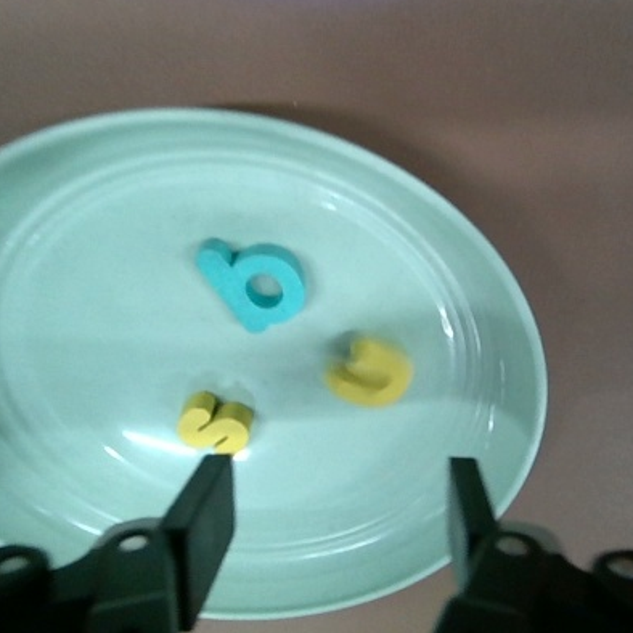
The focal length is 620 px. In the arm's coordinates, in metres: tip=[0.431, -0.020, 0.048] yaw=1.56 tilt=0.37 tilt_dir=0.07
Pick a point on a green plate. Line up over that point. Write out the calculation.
Green plate: pixel (60, 198)
Going straight down, the gripper lands at: (345, 378)
Error right in the image ≈ -0.076 m
Error up in the image ≈ 0.066 m
Image right, in the arm's axes = (cos(yaw), sin(yaw)) = (cos(1.56), sin(1.56)) = (0.011, 1.000)
Image up, in the arm's axes = (-sin(yaw), cos(yaw)) = (-1.000, 0.011)
Move = error right * image right + error up * image up = -0.076 * (0.011, 1.000) + 0.066 * (-1.000, 0.011) = (-0.067, -0.075) m
Goal = tip + move = (0.431, -0.020) + (-0.067, -0.075) = (0.364, -0.095) m
Distance to move = sqrt((-0.067)^2 + (-0.075)^2) = 0.101 m
Lined up already (within 0.02 m)? 0.101 >= 0.02, so no
